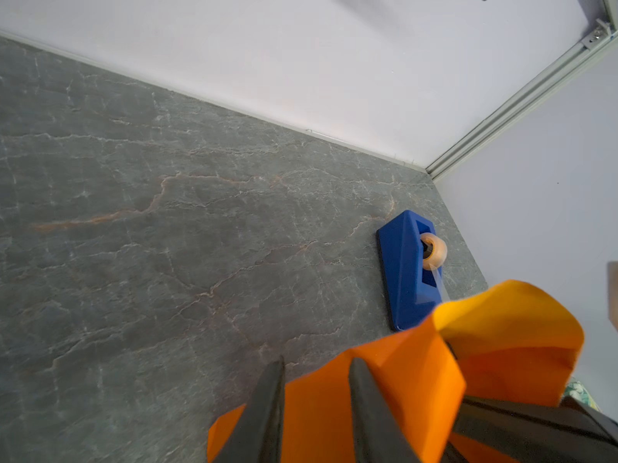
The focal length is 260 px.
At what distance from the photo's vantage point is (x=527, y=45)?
18.77 inches

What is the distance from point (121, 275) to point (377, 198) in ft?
1.29

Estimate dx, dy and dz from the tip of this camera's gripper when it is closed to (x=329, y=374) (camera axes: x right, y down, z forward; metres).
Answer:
(0.008, 0.002, 0.007)

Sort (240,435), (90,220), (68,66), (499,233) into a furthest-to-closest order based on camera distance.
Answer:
(499,233) → (68,66) → (90,220) → (240,435)

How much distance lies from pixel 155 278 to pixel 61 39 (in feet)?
0.88

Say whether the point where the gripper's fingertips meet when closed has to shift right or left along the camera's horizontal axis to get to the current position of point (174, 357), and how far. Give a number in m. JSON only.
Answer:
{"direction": "left", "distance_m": 0.104}

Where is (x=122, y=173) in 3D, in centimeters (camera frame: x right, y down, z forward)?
(-17.8, -5.2, 25.0)

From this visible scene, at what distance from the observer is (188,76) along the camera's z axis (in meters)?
0.34

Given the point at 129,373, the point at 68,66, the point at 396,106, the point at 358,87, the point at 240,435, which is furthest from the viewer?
the point at 396,106

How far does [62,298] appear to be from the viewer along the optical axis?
0.611 feet

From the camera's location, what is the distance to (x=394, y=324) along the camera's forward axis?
337 millimetres

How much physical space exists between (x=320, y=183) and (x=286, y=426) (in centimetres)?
33.5

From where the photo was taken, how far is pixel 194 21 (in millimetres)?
305

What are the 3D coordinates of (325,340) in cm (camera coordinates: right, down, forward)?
(1.8, 10.9, 28.2)

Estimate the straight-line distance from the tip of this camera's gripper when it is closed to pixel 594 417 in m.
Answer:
0.14

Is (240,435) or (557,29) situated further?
(557,29)

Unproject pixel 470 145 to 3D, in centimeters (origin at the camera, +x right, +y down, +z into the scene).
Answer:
(40.7, -20.3, 64.9)

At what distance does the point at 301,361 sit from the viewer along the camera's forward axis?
25.7 centimetres

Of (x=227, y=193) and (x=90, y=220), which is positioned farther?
(x=227, y=193)

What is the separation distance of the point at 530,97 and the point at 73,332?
822 millimetres

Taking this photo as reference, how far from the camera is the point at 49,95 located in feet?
0.81

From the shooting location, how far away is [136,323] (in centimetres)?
20.2

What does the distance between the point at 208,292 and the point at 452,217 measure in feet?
1.93

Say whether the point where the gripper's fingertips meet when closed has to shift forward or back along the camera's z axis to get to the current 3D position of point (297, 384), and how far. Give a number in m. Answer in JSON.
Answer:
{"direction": "forward", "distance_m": 0.017}

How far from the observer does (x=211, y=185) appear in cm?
29.7

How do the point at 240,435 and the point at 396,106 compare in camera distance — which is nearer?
the point at 240,435

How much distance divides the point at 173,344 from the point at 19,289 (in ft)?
0.34
